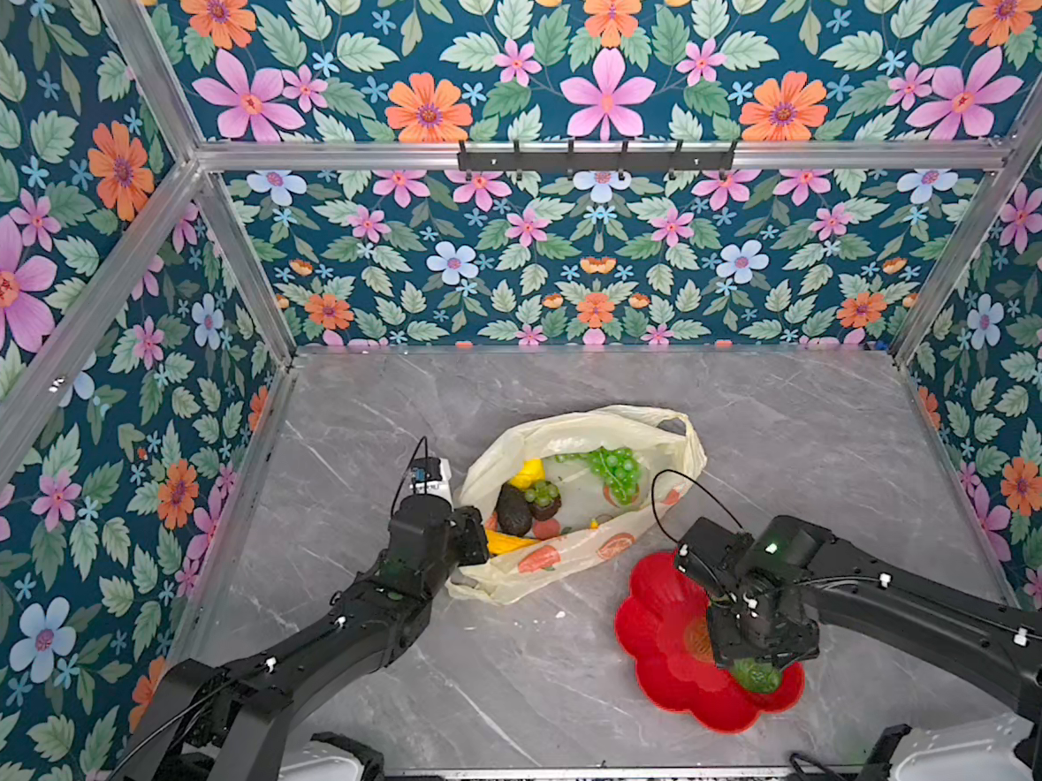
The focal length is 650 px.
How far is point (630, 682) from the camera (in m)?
0.833
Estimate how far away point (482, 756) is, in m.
0.800
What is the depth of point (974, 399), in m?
1.071
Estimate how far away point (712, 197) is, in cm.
102.9
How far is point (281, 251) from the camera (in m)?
1.098
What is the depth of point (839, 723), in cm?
82.5
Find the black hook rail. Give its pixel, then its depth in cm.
(572, 161), 93.9 cm
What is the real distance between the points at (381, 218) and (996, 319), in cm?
99.2
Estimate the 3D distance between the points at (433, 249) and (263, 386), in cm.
43.3
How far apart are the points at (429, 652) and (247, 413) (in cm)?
56.8
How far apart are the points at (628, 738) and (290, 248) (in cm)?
92.0
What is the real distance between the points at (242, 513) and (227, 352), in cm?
27.2
